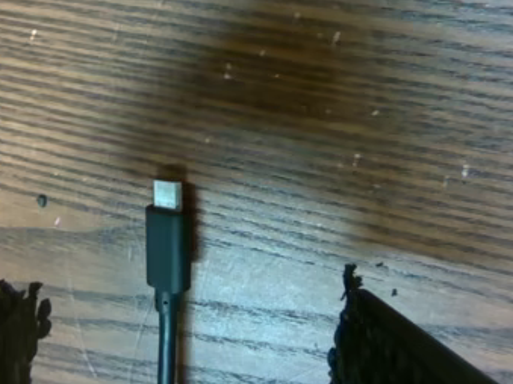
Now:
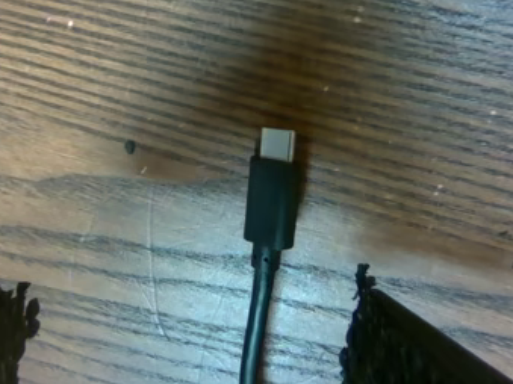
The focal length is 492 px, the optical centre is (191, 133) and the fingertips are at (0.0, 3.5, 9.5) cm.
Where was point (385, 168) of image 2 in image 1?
[269, 210]
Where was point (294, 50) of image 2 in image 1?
[175, 106]
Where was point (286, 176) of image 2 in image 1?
[176, 224]
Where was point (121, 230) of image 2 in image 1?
[45, 277]
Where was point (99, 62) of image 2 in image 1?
[5, 124]
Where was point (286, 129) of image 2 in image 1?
[174, 180]
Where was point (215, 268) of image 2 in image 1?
[132, 308]
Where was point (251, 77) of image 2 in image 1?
[141, 133]
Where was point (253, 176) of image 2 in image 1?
[148, 224]
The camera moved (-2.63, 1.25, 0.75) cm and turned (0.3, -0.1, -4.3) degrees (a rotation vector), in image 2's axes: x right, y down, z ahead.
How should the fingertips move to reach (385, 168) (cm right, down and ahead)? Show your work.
Match in image 1: (269, 210)
Lens distortion: small
With the camera's turn undone = (269, 210) rotated by (-0.3, 0.1, 4.3) degrees = (264, 218)
Shift in x = 264 - 385 = -121 px
Pixels from centre = 264 - 191 = 73 px
Depth = (focal length · move right - pixels from centre · move ahead) / shift = (492 · (-2.63) - 73 · 0.75) / (-121) = (-1293.96 - 54.75) / (-121) = -1348.71 / (-121) = 11.1 cm
Right of the camera = (x - centre x) · depth / focal length = (385 - 191) · 11.1 / 492 = 4.4 cm
Down from the camera = (y - centre y) · depth / focal length = (168 - 133) · 11.1 / 492 = 0.8 cm
Offset = (right, down, depth) - fingertips = (4.4, 0.8, 11.1) - (0.0, 3.5, 9.5) = (4.4, -2.7, 1.6) cm
If I closed now, would that point be between the fingertips? no
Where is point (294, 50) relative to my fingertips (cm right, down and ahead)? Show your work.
Match in image 1: (175, 106)
Lens distortion: small
With the camera's turn undone = (175, 106) rotated by (-0.3, 0.1, 4.3) degrees = (178, 107)
Shift in x = 178 - 294 = -116 px
Pixels from centre = 178 - 191 = -13 px
Depth = (focal length · move right - pixels from centre · move ahead) / shift = (492 · (-2.63) - (-13) · 0.75) / (-116) = (-1293.96 - (-9.75)) / (-116) = -1284.21 / (-116) = 11.1 cm
Right of the camera = (x - centre x) · depth / focal length = (294 - 191) · 11.1 / 492 = 2.3 cm
Down from the camera = (y - centre y) · depth / focal length = (50 - 133) · 11.1 / 492 = -1.9 cm
Offset = (right, down, depth) - fingertips = (2.3, -1.9, 11.1) - (0.0, 3.5, 9.5) = (2.3, -5.4, 1.6) cm
If I closed now, would that point be between the fingertips? no
